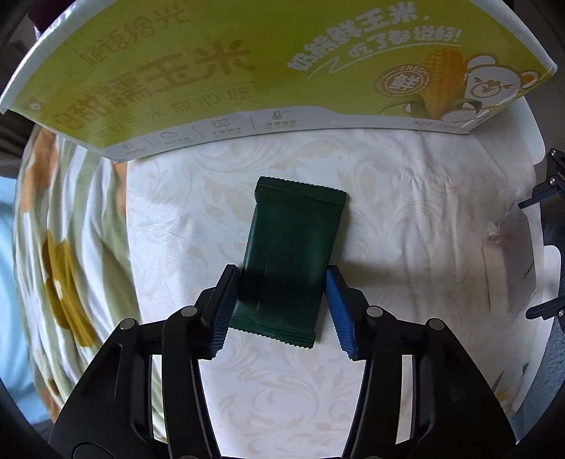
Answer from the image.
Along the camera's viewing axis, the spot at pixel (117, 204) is thirty-one centimetres out.
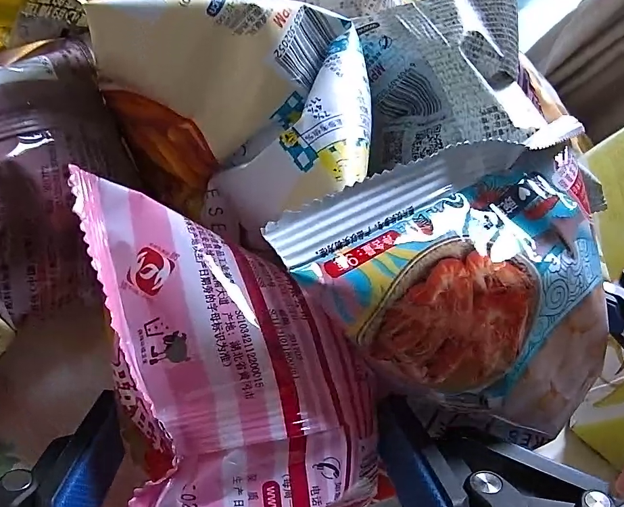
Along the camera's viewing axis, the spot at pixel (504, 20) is fourteen centimetres out.
